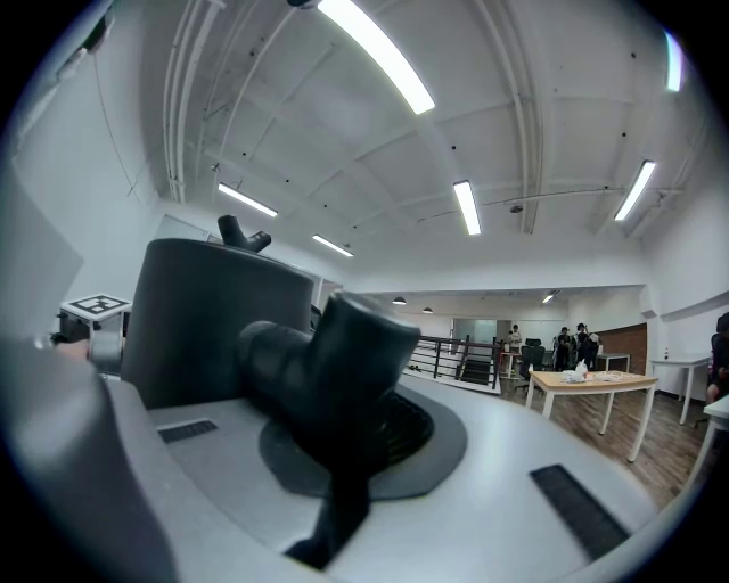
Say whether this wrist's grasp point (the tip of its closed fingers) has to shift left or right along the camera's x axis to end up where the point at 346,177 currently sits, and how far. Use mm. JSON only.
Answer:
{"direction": "left", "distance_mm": 361}

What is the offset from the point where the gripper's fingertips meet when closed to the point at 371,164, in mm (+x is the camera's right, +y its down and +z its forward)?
(118, -2210, 2554)

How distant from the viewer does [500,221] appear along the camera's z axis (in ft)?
9.690

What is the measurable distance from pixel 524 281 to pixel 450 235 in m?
2.055

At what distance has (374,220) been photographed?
4262 millimetres

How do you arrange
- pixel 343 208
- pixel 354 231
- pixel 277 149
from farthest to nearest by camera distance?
1. pixel 354 231
2. pixel 343 208
3. pixel 277 149

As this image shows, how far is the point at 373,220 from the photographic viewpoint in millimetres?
4272

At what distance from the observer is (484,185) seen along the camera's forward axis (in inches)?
92.80

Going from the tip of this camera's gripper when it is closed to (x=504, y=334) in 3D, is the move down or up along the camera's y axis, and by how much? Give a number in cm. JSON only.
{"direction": "down", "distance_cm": 168.8}

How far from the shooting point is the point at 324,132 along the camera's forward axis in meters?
2.132

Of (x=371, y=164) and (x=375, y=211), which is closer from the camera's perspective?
(x=371, y=164)

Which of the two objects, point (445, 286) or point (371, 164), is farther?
point (445, 286)

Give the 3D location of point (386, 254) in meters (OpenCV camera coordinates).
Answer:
(0.658, -1.003, 5.273)

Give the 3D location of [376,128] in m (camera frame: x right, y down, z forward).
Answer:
(0.158, -2.318, 1.979)

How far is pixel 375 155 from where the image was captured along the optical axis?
246.2 cm

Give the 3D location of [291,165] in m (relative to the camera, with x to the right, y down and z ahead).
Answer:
(-1.460, -2.372, 2.805)

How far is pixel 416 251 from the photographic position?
4.617m

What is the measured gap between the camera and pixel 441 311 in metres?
6.190

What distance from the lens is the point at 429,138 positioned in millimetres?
1921

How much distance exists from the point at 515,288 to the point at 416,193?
2786mm

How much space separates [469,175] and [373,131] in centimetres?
170.9

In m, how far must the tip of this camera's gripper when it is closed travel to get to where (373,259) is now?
5.596

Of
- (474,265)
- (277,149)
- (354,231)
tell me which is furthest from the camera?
(354,231)

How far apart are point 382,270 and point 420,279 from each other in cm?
135.7

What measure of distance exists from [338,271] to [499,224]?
490.4 cm

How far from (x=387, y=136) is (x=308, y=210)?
271.9cm

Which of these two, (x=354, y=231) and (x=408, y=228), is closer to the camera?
(x=408, y=228)
